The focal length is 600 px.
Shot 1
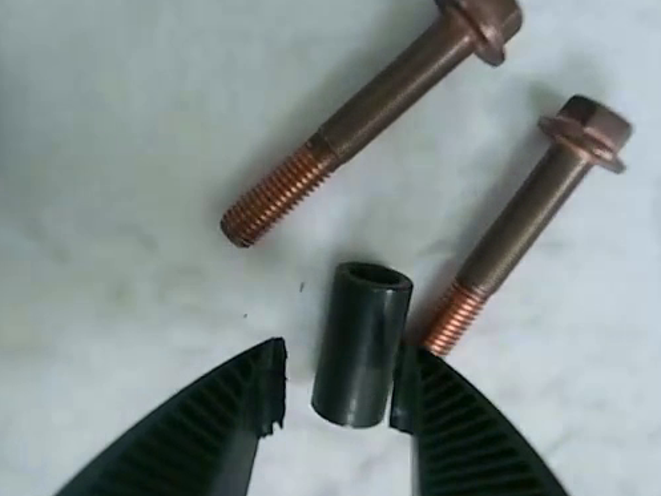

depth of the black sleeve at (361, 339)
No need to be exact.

5 inches

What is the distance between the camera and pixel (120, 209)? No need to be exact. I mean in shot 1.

5 inches

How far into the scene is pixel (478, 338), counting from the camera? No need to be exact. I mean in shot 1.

6 inches

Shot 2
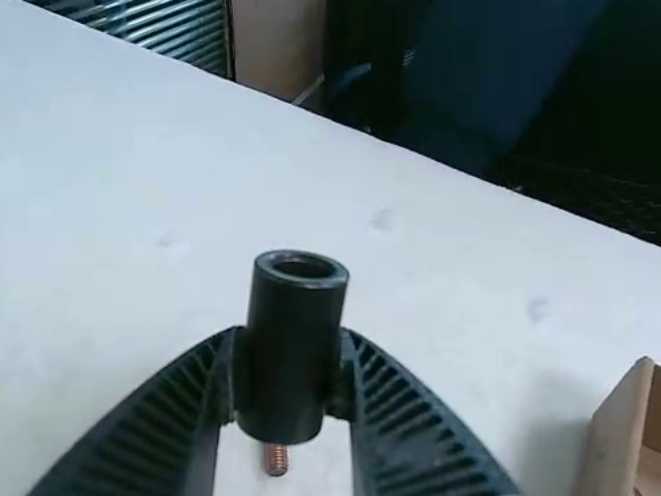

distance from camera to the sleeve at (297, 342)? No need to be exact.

5 inches

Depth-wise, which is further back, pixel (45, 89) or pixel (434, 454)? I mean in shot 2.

pixel (45, 89)

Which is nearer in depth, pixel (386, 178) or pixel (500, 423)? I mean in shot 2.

pixel (500, 423)

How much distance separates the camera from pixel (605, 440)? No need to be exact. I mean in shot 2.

11 inches

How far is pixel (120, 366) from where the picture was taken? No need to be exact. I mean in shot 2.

12 inches

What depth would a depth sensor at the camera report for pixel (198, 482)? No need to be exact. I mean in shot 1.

3 inches

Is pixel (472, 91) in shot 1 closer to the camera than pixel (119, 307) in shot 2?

yes

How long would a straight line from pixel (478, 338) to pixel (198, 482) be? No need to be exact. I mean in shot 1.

3 inches

